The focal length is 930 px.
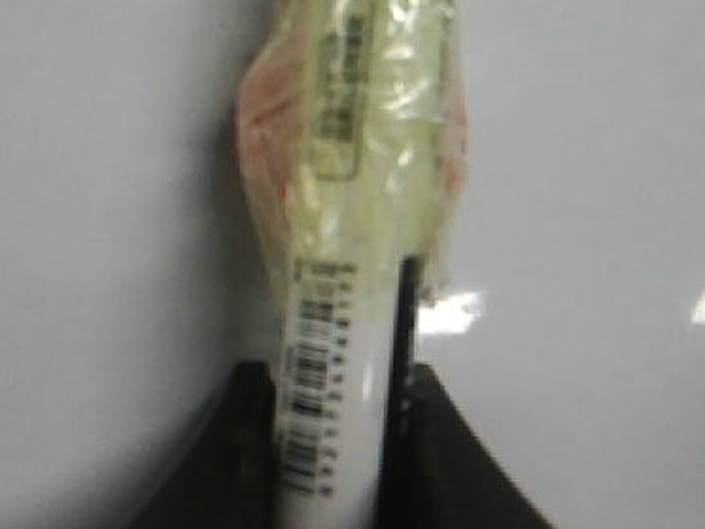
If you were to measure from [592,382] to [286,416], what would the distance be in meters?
0.058

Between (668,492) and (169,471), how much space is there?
0.074m

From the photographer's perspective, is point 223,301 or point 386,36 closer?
point 386,36

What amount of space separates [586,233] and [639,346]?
0.019m

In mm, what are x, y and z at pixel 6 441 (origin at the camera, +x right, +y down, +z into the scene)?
(-42, 21, 115)

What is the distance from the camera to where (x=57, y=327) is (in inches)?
4.47

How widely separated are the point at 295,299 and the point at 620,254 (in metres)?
0.058

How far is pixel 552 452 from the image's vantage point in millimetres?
138

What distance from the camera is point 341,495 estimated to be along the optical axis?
9.8 cm

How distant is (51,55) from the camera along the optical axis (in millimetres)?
106

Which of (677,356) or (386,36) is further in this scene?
(677,356)

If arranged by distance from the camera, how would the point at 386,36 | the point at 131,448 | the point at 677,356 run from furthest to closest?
the point at 677,356 > the point at 131,448 > the point at 386,36

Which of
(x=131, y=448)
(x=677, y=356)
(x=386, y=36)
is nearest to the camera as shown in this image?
(x=386, y=36)

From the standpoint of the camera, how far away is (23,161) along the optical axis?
10.8 cm

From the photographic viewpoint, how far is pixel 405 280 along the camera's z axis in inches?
3.83

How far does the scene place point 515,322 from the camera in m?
0.133

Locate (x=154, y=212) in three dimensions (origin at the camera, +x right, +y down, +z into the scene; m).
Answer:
(-0.024, -0.006, 0.114)

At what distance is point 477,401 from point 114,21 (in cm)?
7.1

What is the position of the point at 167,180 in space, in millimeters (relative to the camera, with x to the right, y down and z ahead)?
(-23, -10, 114)

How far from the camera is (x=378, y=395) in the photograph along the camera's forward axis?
98 millimetres

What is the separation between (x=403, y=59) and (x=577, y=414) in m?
0.067

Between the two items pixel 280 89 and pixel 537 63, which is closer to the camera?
pixel 280 89

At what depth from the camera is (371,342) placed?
96 millimetres
